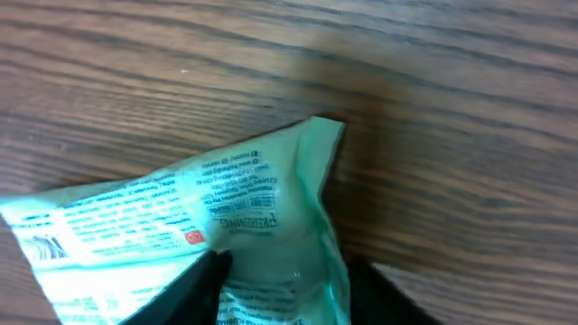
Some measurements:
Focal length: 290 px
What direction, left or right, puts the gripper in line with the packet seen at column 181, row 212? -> Left
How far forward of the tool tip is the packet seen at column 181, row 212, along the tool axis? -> 0.9 cm
